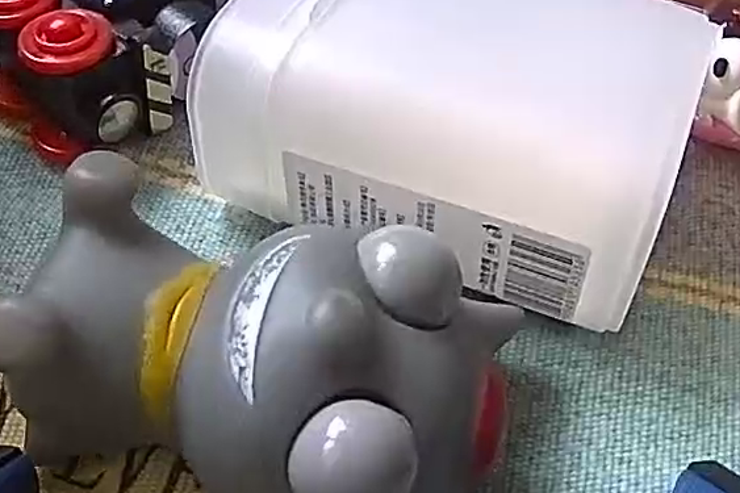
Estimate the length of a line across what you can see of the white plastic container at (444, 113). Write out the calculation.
True size: about 8.1 cm
Edges: (214, 19), (674, 181)
Apparent size = sqrt((674 - 214)^2 + (181 - 19)^2) = 488 px
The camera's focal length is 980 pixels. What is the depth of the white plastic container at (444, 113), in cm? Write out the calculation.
Depth = focal length * true size / apparent size = 980 * 8.1 / 488 = 16.3 cm
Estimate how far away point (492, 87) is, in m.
0.157
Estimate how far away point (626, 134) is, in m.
0.151
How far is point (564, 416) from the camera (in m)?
0.163
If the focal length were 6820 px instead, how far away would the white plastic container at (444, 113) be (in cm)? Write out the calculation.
Depth = focal length * true size / apparent size = 6820 * 8.1 / 488 = 113.2 cm
